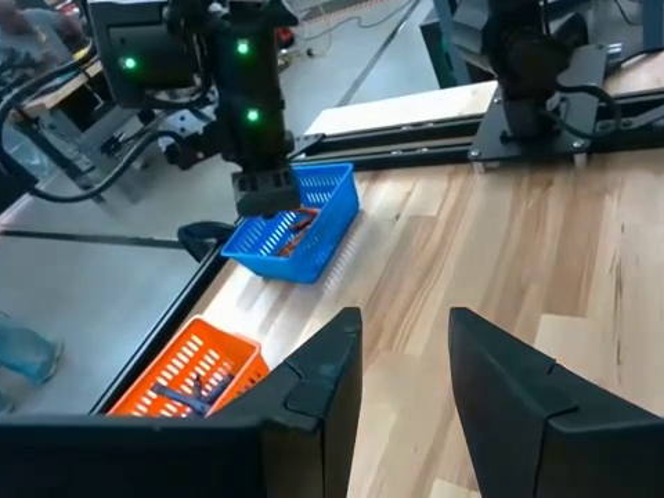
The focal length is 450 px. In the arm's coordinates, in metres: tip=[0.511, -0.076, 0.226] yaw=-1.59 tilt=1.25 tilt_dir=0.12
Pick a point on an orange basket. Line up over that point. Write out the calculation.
Orange basket: pixel (205, 352)
Spot straight below the gripper: below the picture
Gap right in the picture ≈ -0.274 m
Gap up in the picture ≈ 0.213 m
Picture right, in the arm's axes = (cos(yaw), sin(yaw)) = (cos(-1.59), sin(-1.59)) = (-0.019, -1.000)
Picture up, in the arm's axes = (-sin(yaw), cos(yaw)) = (1.000, -0.019)
Move = gap right * picture right + gap up * picture up = -0.274 * (-0.019, -1.000) + 0.213 * (1.000, -0.019) = (0.218, 0.270) m
New position = tip + move = (0.511, -0.076) + (0.218, 0.270) = (0.729, 0.194) m
Distance to move = sqrt(0.218^2 + 0.270^2) = 0.347 m
Lined up before the move (within 0.02 m)? 0.347 >= 0.02, so no
